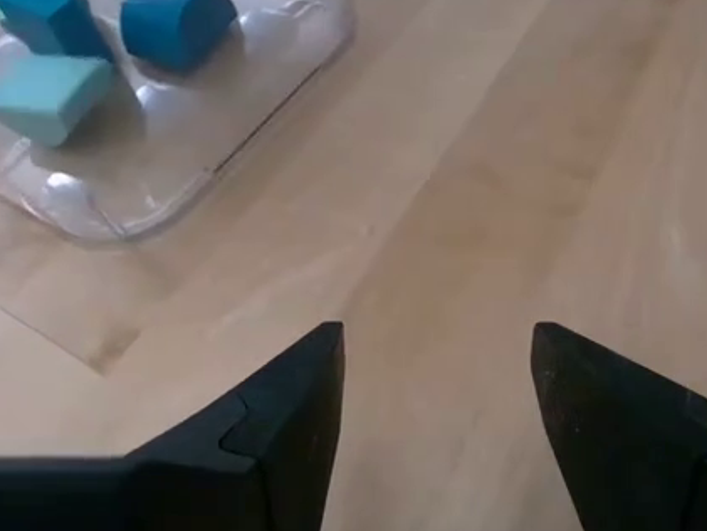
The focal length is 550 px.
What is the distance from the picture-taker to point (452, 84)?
19.9 cm

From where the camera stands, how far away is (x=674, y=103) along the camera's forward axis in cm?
18.0

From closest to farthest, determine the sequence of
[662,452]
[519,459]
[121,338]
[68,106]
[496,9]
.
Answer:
[662,452] → [519,459] → [121,338] → [68,106] → [496,9]

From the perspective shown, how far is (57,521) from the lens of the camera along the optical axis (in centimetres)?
3.8

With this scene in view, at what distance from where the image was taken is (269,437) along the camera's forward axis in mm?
65

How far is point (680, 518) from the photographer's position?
5.9cm

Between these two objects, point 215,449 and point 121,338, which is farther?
point 121,338

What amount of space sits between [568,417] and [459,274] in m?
0.07

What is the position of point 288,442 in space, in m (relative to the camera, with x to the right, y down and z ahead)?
(-0.008, 0.023, 0.070)

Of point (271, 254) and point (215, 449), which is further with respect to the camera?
point (271, 254)

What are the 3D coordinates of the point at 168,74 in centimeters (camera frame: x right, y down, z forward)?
(-7.5, -7.7, 22.4)

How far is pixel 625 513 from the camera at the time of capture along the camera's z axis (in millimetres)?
71

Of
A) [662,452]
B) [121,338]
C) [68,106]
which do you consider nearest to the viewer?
[662,452]

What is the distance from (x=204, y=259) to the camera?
0.17 meters

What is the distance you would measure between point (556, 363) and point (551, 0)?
189mm

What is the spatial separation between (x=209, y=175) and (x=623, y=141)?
0.14 metres

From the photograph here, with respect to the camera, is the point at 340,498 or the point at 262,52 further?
the point at 262,52

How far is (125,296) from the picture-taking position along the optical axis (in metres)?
0.17

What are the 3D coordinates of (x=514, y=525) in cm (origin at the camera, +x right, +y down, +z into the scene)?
(3.5, 5.6, 11.6)

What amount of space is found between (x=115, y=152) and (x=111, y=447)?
11.0 centimetres

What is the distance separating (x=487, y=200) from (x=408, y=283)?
1.50 inches

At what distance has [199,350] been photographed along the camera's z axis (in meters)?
0.15

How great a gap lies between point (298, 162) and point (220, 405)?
12.5cm
